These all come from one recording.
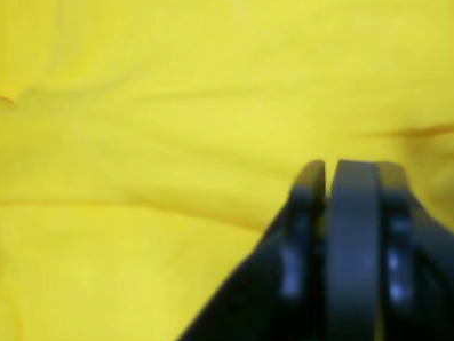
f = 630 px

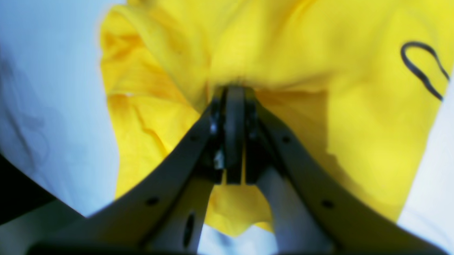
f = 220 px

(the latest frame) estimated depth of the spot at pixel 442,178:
5.3 inches
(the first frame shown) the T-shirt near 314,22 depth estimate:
8.6 inches
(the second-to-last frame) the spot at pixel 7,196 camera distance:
10.2 inches
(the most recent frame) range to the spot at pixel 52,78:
10.8 inches
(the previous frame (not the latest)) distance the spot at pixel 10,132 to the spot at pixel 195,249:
3.3 inches
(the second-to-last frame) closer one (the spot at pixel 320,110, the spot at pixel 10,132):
the spot at pixel 320,110
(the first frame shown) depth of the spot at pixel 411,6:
8.1 inches
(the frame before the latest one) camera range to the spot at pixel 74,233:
9.7 inches
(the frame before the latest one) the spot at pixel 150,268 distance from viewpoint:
9.2 inches
